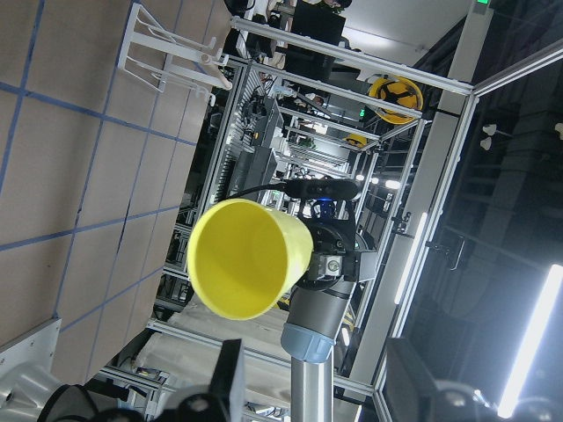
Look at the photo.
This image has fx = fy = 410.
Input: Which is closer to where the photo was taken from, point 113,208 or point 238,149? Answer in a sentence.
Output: Between point 113,208 and point 238,149, the one closer to the camera is point 113,208.
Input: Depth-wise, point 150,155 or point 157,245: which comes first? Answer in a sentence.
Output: Looking at point 150,155 and point 157,245, the camera sits closer to point 150,155.
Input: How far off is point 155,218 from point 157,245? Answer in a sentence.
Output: Measured in 3D, the distance from point 157,245 to point 155,218 is 5.8 in.
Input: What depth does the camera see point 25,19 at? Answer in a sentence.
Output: From the viewpoint of this photo, point 25,19 is 21.4 in away.
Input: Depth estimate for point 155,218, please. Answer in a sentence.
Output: The estimated depth of point 155,218 from the camera is 51.6 in.
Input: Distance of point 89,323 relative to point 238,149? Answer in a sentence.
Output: The actual distance between point 238,149 and point 89,323 is close to 58.7 in.
